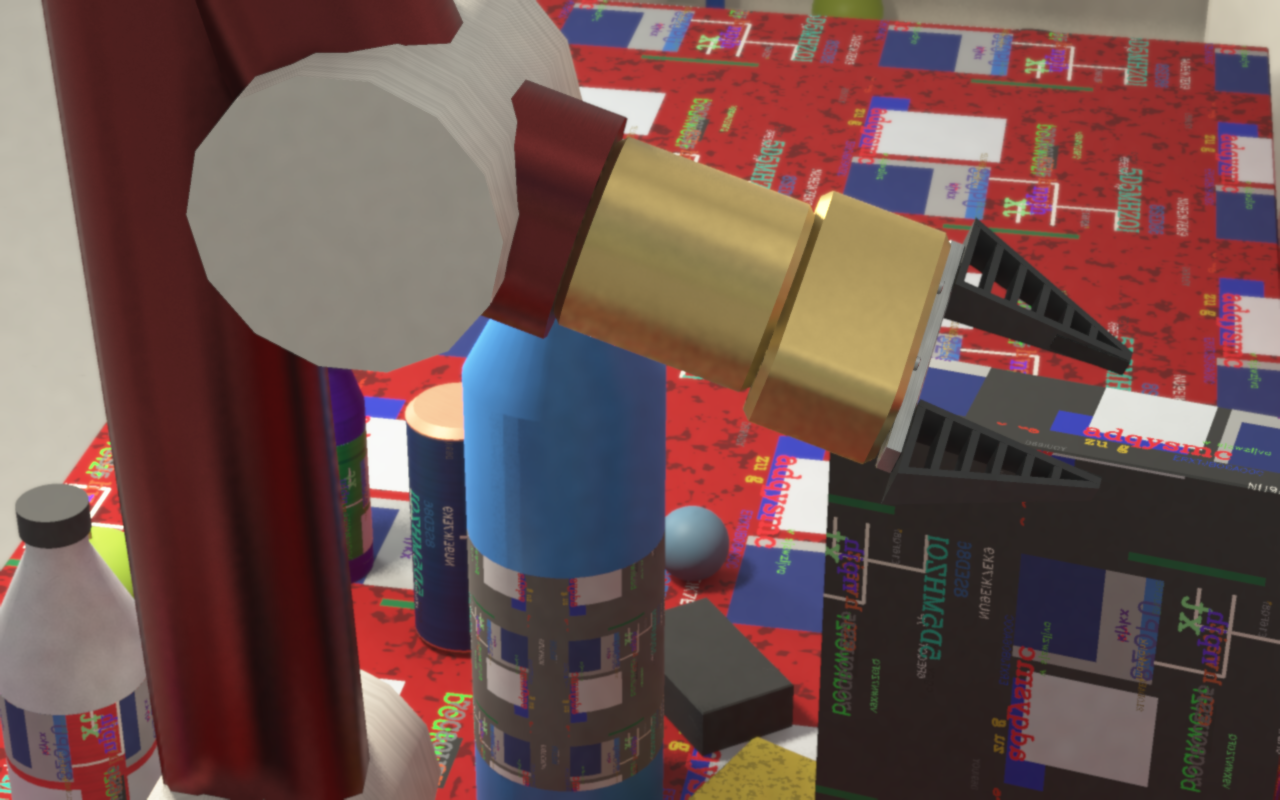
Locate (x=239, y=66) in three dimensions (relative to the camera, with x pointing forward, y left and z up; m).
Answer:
(0.867, 0.130, 0.108)

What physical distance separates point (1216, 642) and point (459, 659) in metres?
0.48

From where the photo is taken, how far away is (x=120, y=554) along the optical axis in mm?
1355

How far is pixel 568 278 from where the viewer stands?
2.897 ft

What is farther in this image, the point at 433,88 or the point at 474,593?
the point at 474,593

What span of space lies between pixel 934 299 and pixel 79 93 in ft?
0.96

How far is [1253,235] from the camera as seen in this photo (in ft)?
5.87

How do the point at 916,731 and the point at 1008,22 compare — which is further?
the point at 1008,22

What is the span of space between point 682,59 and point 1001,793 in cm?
107.3

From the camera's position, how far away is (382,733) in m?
1.08

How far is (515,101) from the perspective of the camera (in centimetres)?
88.2

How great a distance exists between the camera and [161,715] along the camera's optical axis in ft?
3.34

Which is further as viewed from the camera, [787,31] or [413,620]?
[787,31]

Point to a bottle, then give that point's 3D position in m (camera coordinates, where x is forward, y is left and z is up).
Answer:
(71, 664), at (1.105, 0.235, -0.109)

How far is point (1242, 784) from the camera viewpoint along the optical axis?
1.03 metres

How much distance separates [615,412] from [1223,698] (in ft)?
0.90

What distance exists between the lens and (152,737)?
115.4cm

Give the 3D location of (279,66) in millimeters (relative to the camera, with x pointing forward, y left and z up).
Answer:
(859, 116, 107)
